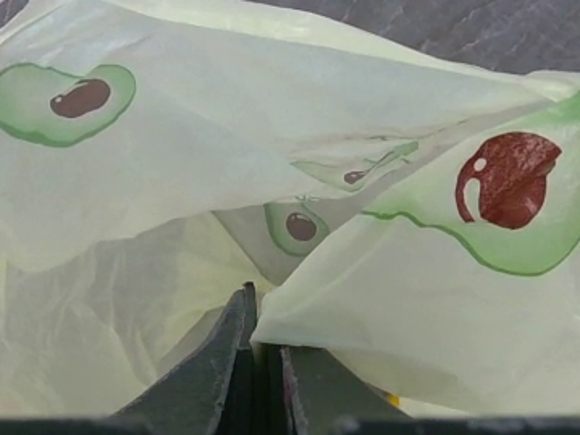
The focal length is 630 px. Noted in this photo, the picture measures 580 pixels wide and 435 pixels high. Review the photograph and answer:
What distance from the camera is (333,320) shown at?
0.118 meters

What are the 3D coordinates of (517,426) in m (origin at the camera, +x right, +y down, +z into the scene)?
(0.012, 0.011, 0.034)

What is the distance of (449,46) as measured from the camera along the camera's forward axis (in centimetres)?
47.8

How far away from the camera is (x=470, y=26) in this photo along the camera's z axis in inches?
18.85

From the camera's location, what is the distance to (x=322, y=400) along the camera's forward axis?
0.278ft

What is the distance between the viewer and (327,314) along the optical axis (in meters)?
0.118

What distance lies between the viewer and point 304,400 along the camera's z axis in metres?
0.080

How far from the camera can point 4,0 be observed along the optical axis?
604 millimetres

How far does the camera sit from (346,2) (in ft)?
1.674

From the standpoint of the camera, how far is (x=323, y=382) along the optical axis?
0.304 ft
